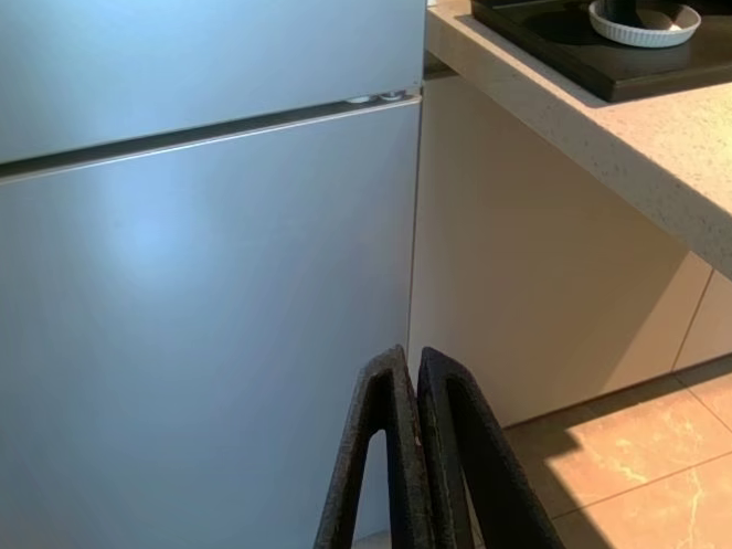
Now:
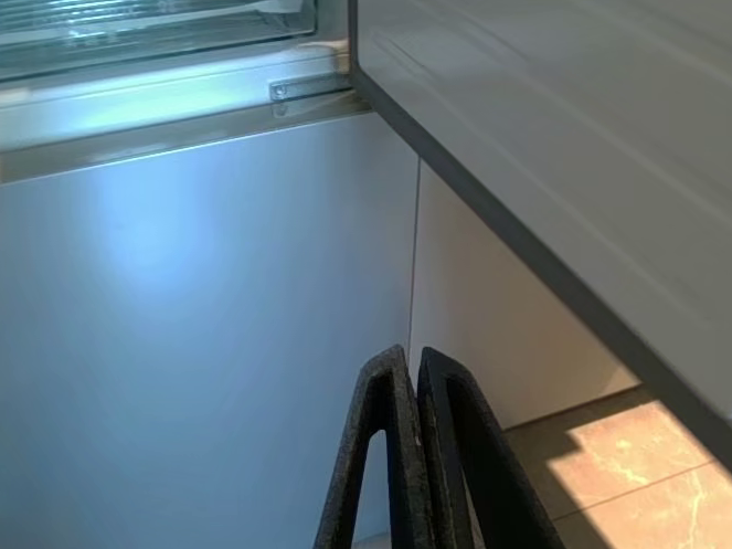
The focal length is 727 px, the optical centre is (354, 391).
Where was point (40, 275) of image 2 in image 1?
[37, 274]
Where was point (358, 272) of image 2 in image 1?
[357, 270]
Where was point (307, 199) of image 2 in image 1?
[306, 197]
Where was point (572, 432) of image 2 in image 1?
[571, 430]
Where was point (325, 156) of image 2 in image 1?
[324, 154]
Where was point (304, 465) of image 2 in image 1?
[302, 464]
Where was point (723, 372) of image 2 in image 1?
moved
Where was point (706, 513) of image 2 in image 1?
[705, 511]
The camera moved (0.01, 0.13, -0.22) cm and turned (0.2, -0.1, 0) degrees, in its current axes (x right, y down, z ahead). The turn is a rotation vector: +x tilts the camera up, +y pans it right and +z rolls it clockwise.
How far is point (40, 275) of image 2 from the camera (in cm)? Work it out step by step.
Match in image 1: (37, 274)
Lens distortion: small
Corrected for the turn = (37, 274) rotated by (-0.2, 0.1, 0) degrees = (39, 277)
Parallax in y = 277 - 275 = 2 px, too small to triangulate
Estimated depth: about 71.2 cm
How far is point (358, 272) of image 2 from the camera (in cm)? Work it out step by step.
Match in image 1: (357, 270)
Lens distortion: small
Corrected for the turn = (357, 270) rotated by (-0.2, 0.1, 0) degrees = (358, 273)
Parallax in y = 273 - 272 = 1 px, too small to triangulate
Estimated depth: about 86.4 cm
